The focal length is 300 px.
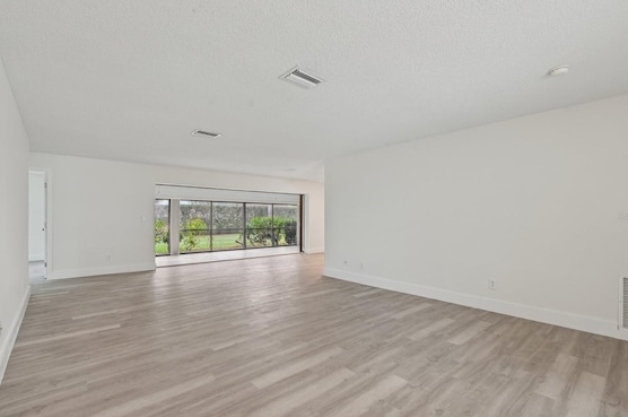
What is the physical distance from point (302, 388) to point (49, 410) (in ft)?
5.27

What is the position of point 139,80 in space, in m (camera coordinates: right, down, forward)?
(-1.53, -1.11, 2.56)

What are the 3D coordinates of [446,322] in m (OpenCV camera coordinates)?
(1.51, 1.32, 3.51)

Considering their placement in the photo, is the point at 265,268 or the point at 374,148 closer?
the point at 374,148

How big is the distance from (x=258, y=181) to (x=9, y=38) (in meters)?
6.54

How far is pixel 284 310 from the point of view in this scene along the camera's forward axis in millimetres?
3850

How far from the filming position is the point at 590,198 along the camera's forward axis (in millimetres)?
3355

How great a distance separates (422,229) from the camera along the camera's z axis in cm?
467

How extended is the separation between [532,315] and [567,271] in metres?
0.63

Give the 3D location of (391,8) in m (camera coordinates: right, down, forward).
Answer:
(0.43, -1.14, 1.77)

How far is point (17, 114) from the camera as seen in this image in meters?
3.11

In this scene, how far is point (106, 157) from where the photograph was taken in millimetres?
5757

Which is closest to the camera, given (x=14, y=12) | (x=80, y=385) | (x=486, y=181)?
(x=14, y=12)

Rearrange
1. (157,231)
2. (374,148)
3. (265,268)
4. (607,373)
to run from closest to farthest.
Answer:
(607,373) → (374,148) → (265,268) → (157,231)

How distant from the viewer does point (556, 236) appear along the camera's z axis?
3530 millimetres

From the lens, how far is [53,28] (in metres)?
1.83

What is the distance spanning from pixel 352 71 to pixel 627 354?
345cm

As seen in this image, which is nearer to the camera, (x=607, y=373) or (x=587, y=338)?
(x=607, y=373)

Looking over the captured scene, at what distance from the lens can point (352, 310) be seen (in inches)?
154

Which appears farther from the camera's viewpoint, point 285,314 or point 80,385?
point 285,314

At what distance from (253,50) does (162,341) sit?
8.87ft

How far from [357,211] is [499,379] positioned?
11.8ft

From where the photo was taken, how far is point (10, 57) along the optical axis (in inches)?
84.0
